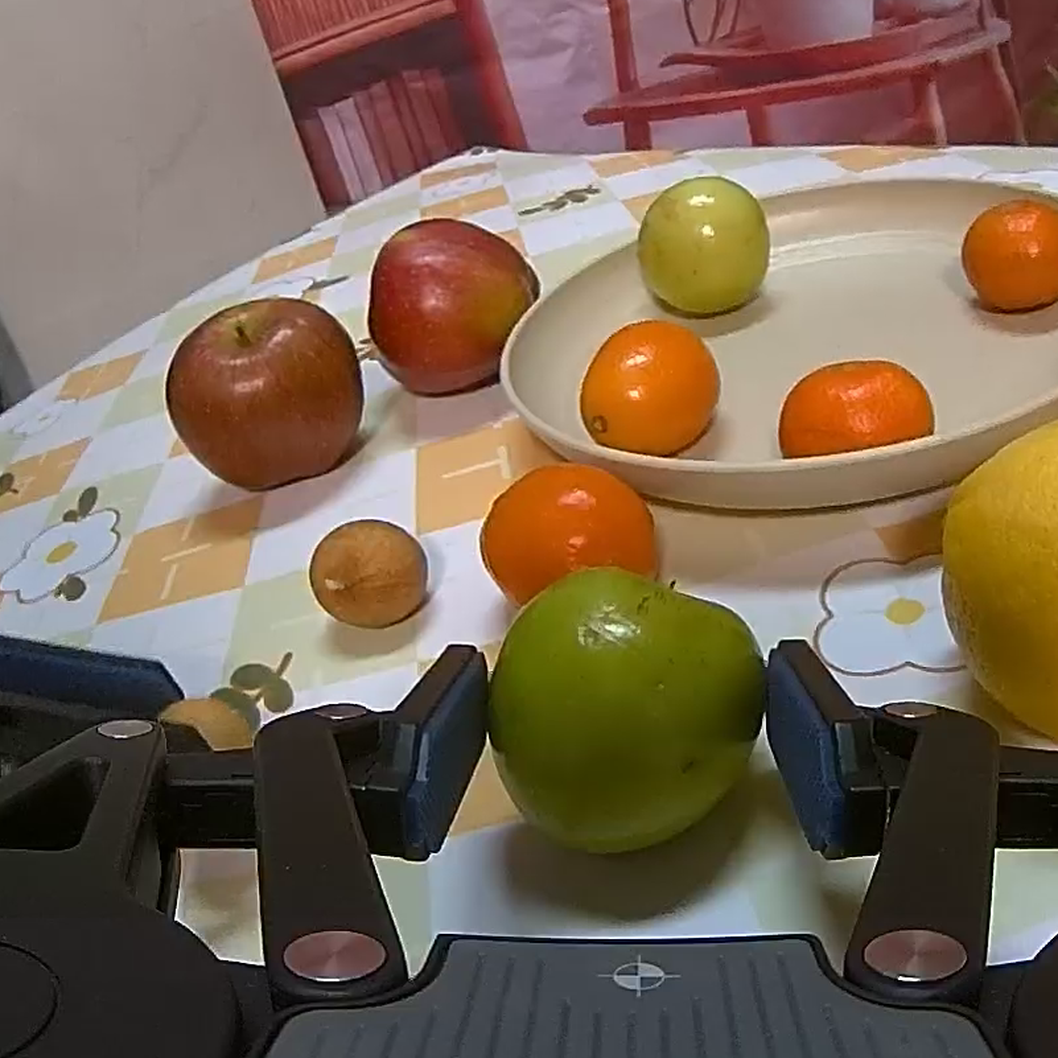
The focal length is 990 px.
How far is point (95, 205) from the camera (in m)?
1.19
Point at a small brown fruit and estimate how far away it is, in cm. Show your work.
Position in the image: (367, 571)
Edges: (309, 574), (427, 574)
Size in pixels = 427 − 309 = 118 px
True size ≈ 2.9 cm
Distance from the camera = focal length × true size / size in pixels = 990 × 2.9 / 118 = 24.3 cm
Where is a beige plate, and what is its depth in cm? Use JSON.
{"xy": [867, 279], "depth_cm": 34.1}
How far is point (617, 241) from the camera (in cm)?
46.5
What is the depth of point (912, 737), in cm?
9.6
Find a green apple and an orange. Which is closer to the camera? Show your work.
Green apple: pixel (624, 690), depth ≈ 13.1 cm
Orange: pixel (646, 398), depth ≈ 25.6 cm
Comparison: 13.1 < 25.6
Answer: green apple
